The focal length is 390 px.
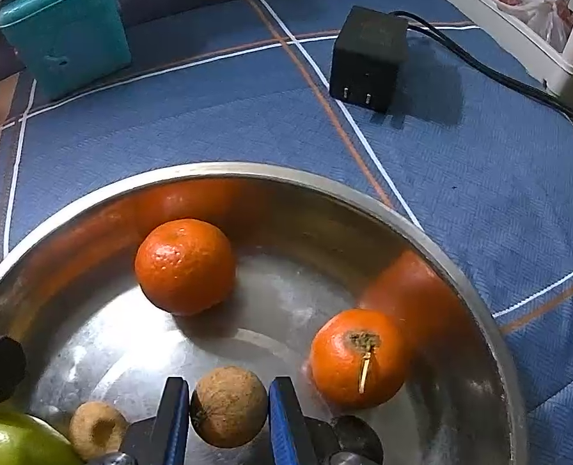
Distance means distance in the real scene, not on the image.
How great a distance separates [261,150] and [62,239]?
111 millimetres

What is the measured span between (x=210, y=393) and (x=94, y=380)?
71 millimetres

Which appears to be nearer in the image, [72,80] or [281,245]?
[281,245]

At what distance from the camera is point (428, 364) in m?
0.143

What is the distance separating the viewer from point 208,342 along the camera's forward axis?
0.155m

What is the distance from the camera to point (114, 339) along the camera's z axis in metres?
0.154

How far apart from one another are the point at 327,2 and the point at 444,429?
0.327m

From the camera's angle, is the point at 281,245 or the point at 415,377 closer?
the point at 415,377

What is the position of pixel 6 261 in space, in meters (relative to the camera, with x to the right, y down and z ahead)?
(-0.120, 0.009, 0.138)

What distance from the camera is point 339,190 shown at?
15.4 cm

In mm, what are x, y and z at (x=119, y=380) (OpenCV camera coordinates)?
(-70, 62, 145)

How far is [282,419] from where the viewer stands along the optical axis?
9.3 centimetres

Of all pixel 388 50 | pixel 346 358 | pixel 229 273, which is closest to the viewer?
pixel 346 358

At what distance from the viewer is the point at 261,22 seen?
0.283 m

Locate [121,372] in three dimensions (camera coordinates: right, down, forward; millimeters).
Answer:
(-69, 58, 147)

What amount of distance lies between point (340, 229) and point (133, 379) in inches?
4.16

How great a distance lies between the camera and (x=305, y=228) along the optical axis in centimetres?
16.3

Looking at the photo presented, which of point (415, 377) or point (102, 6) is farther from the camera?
point (102, 6)

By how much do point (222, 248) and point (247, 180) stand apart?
0.103 feet

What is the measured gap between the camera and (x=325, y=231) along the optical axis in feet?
0.525

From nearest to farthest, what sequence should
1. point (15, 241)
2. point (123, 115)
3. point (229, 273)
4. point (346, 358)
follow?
point (346, 358)
point (229, 273)
point (15, 241)
point (123, 115)

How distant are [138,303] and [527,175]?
0.753 feet

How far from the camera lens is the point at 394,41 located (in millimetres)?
206
